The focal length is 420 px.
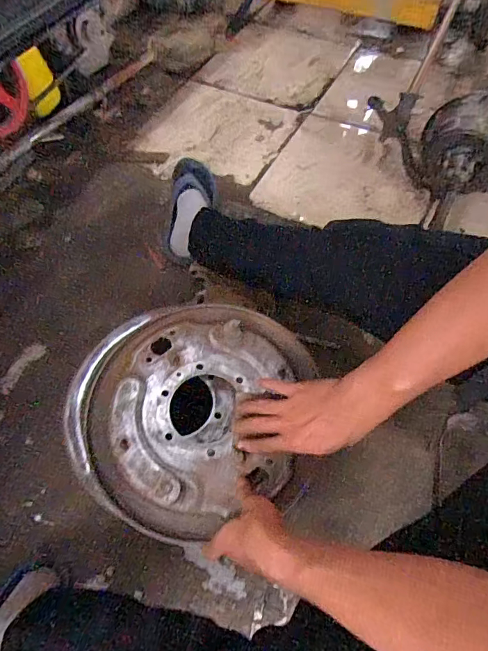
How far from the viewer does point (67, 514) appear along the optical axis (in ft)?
2.190

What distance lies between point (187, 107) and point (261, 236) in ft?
2.181

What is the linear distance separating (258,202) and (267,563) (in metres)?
0.820

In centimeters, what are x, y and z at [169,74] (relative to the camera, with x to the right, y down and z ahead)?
(-22.5, -76.2, 127.8)

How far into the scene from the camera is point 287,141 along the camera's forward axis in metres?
1.137

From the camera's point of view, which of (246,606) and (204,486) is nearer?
(204,486)

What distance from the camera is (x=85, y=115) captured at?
3.560ft

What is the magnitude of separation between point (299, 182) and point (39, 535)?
3.009 feet

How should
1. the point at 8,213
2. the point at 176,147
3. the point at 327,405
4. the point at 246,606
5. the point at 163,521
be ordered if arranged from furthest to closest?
1. the point at 176,147
2. the point at 8,213
3. the point at 246,606
4. the point at 163,521
5. the point at 327,405

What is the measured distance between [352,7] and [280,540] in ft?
4.995

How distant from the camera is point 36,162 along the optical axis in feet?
3.171

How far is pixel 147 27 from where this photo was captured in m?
1.338

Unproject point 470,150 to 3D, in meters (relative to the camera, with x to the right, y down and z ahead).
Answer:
(0.458, -0.354, 0.850)

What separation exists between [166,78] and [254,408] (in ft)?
3.825

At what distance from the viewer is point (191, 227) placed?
85.7 centimetres

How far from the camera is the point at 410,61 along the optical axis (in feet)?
4.418

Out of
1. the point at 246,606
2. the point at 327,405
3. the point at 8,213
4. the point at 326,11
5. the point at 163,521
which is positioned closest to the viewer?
the point at 327,405

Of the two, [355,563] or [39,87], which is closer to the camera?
[355,563]

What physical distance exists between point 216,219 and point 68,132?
0.493 m

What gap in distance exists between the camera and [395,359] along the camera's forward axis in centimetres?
37.6

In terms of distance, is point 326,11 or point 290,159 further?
point 326,11

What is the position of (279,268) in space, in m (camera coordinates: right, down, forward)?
(0.065, -0.104, 0.762)

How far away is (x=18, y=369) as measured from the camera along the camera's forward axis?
78.6 centimetres
